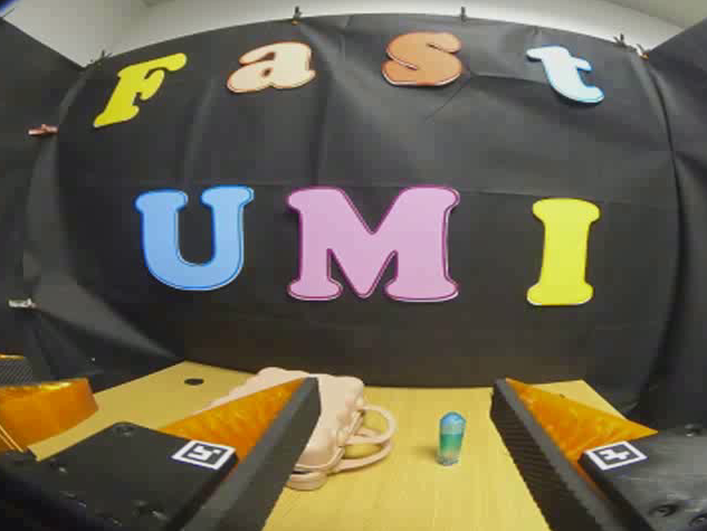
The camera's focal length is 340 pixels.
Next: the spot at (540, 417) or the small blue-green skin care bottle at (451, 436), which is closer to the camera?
the spot at (540, 417)

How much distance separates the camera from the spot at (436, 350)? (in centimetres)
71.1 centimeters

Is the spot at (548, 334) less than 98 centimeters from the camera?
yes

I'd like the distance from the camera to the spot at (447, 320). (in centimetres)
69.3 centimeters

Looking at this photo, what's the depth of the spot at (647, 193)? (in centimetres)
56.7 centimeters

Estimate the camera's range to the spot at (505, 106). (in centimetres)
60.9 centimeters

